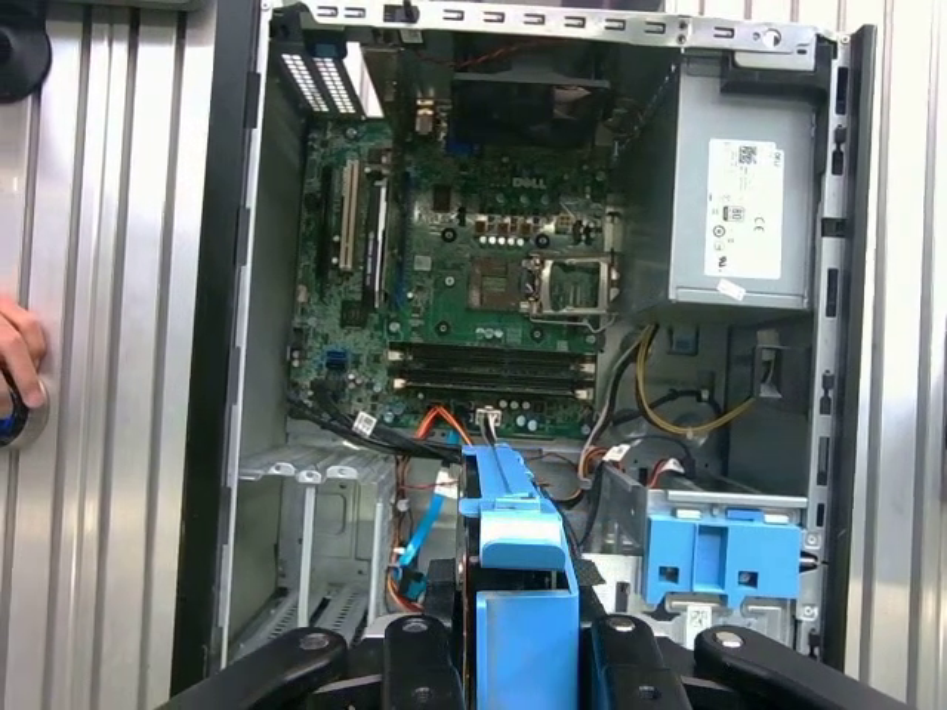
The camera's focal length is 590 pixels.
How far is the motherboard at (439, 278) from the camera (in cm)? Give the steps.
Actual size ≈ 24.4 cm
Edge pixels: (299, 266), (610, 293)
Apparent size = sqrt((610 - 299)^2 + (293 - 266)^2) = 312 px
Depth = focal length * actual size / apparent size = 590 * 24.4 / 312 = 46.1 cm
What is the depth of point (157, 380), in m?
0.487
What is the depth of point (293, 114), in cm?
44.6
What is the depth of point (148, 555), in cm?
48.5
